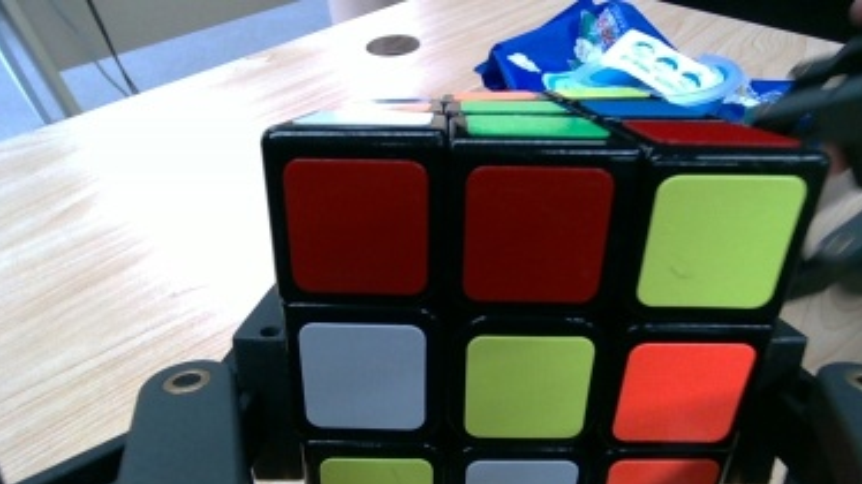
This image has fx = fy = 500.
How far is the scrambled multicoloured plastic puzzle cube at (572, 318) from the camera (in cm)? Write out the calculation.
Real span ≈ 6.5 cm
Opposite edges: (286, 318), (775, 318)
Apparent span = 775 - 286 = 489 px
Distance from the camera = focal length · real span / apparent span = 500 · 6.5 / 489 = 6.6 cm
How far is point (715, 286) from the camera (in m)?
0.06
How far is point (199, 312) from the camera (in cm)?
23.8
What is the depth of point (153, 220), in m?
0.29
